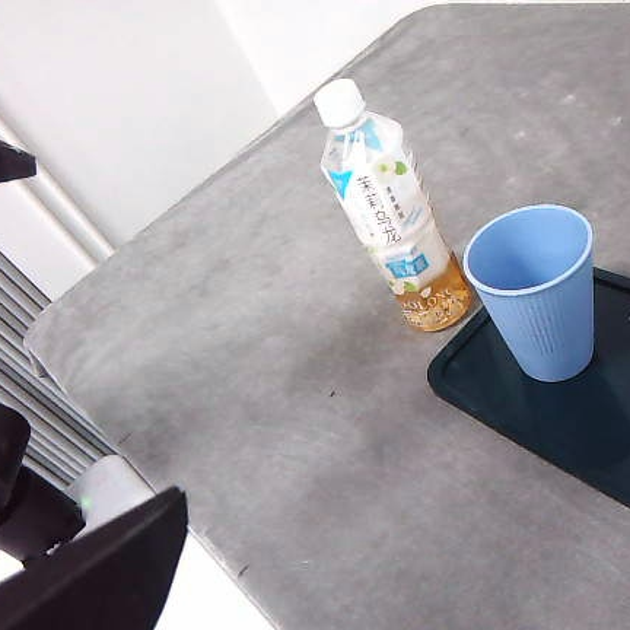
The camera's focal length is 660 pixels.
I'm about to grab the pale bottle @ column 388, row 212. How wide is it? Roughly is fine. 58 millimetres.
